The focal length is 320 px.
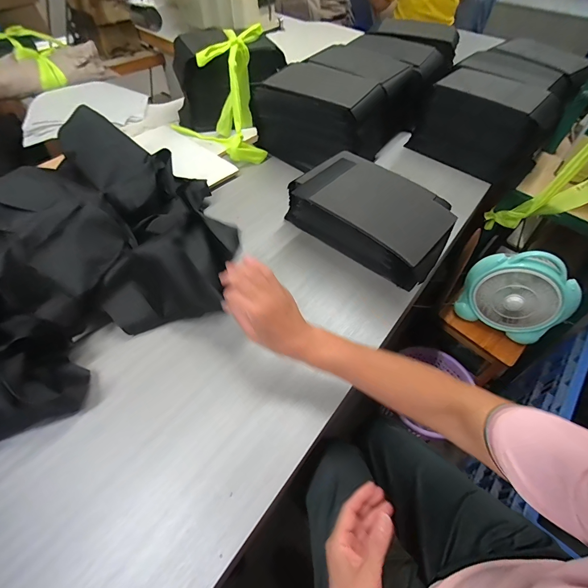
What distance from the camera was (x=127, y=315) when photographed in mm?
519

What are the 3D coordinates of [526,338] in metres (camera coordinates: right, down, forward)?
(0.609, 0.118, 0.850)

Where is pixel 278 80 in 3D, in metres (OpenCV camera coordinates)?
(-0.039, -0.525, 0.799)

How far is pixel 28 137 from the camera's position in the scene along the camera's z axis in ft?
2.966

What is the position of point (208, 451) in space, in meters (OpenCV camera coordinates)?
(-0.116, 0.214, 0.441)

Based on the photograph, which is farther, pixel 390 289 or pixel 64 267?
pixel 390 289

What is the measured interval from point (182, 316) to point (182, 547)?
31.3 centimetres

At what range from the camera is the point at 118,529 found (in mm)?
381

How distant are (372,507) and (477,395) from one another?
0.651 feet

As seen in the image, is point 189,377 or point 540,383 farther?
point 540,383

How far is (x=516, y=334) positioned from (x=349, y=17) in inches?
87.82

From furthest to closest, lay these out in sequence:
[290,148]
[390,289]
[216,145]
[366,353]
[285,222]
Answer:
[216,145]
[290,148]
[285,222]
[390,289]
[366,353]

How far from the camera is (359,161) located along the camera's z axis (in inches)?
25.56

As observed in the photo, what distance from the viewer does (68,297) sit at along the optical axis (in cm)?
46.6

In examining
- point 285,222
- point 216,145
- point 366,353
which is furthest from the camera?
point 216,145

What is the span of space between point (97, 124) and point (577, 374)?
1206mm

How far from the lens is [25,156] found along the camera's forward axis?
42.95 inches

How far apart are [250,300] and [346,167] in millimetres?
376

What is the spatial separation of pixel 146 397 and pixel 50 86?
108.2 centimetres

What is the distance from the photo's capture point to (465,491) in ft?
1.774

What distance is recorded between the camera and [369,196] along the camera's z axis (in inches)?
22.41

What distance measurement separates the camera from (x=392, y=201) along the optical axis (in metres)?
0.560

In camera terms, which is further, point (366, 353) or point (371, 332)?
point (371, 332)
